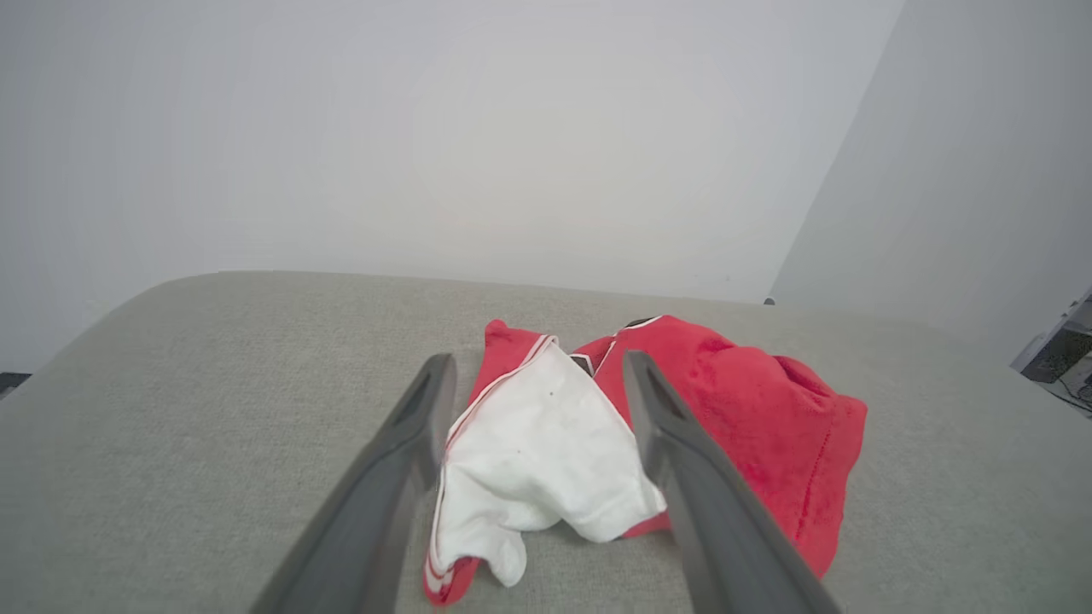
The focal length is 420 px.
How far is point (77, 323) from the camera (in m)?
0.64
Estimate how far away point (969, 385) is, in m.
0.38
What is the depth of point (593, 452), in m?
0.21
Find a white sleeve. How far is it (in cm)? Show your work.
Position in the image: (537, 448)
Edges: (435, 507), (620, 416)
Span in the image = √((620 - 435)² + (507 - 416)²) = 206 px
Physical span ≈ 9.8 cm
Depth = focal length × physical span / span in the image = 420 × 9.8 / 206 = 20.0 cm
